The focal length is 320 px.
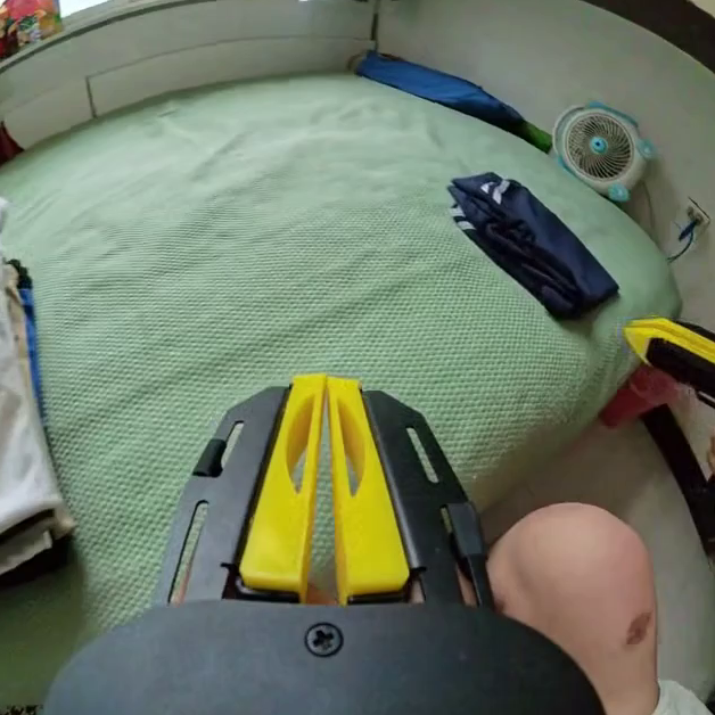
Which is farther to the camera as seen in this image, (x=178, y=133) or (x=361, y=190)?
(x=178, y=133)

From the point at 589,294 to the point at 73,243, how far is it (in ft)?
2.423

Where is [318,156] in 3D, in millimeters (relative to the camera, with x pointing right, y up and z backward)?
(-66, 377, -534)

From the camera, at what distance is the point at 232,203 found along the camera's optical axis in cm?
42.1

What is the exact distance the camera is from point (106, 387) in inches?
9.85

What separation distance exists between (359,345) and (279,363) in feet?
0.258

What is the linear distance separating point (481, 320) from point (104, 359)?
1.337 ft

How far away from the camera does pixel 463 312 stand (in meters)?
0.351

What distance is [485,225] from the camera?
1.351 feet

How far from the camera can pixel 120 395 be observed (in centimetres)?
25.0

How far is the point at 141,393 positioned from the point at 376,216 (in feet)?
1.198

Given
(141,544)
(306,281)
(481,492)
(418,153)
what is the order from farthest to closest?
1. (418,153)
2. (306,281)
3. (481,492)
4. (141,544)

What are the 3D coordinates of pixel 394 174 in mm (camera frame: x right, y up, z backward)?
(68, 320, -513)

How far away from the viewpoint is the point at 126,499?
207 millimetres

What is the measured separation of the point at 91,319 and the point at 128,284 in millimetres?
61

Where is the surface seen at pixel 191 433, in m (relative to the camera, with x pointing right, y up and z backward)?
(-0.143, -0.063, -0.245)

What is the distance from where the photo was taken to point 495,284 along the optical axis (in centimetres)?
38.7

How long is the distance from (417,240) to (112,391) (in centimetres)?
39.6

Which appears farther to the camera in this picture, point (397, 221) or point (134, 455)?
point (397, 221)

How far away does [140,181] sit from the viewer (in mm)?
458

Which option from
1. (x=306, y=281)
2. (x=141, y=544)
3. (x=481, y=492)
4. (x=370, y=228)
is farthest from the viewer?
(x=370, y=228)

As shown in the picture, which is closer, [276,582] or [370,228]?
[276,582]

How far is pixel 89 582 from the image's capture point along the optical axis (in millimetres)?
163
